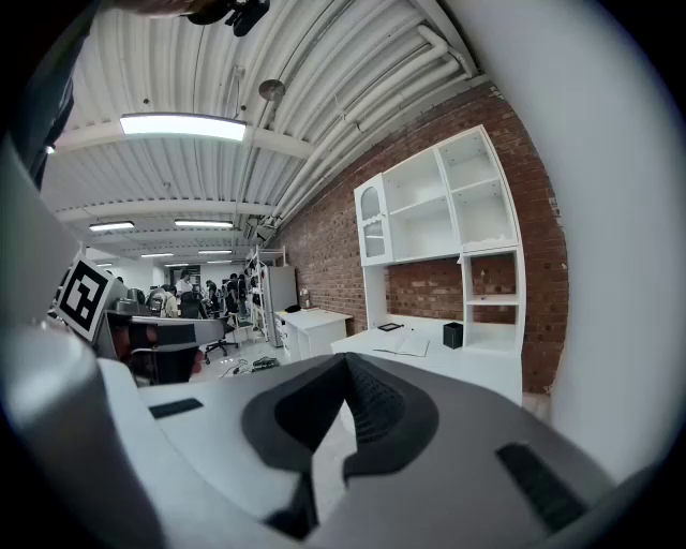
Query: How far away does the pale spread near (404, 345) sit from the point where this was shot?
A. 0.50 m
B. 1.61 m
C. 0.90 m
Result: C.
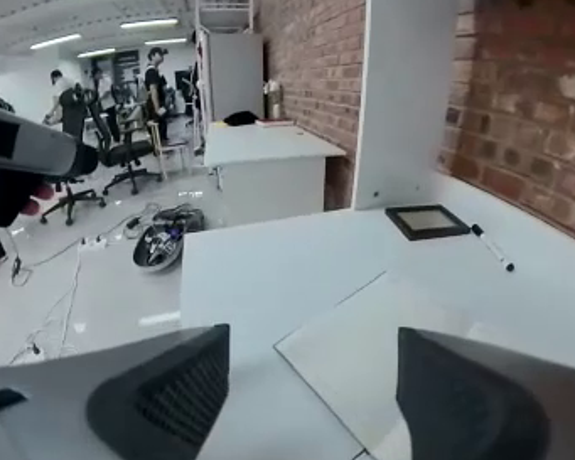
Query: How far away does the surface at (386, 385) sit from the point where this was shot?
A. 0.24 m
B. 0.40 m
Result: A.
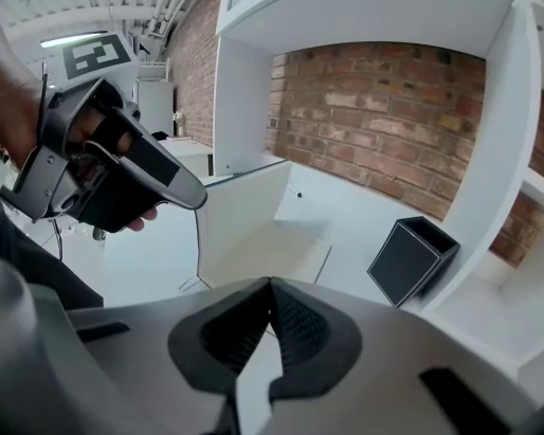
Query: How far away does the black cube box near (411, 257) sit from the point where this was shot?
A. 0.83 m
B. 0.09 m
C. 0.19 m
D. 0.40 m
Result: C.
